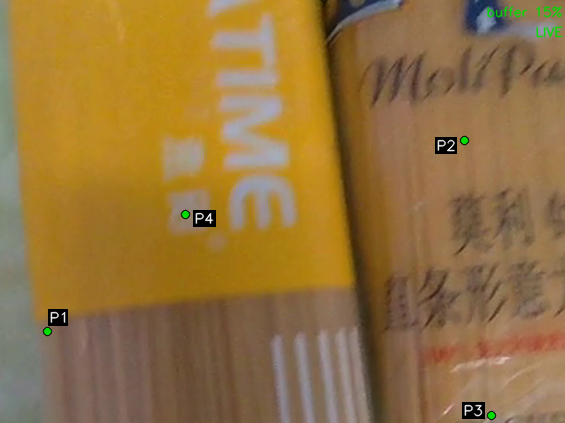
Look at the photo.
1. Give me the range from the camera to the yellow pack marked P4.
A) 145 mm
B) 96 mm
A
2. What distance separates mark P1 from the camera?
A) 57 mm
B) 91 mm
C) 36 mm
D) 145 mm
D
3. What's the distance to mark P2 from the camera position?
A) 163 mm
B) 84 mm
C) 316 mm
A
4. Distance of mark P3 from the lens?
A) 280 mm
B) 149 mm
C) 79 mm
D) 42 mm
B
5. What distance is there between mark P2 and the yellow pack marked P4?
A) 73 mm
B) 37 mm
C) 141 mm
A
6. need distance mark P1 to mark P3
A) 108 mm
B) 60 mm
A
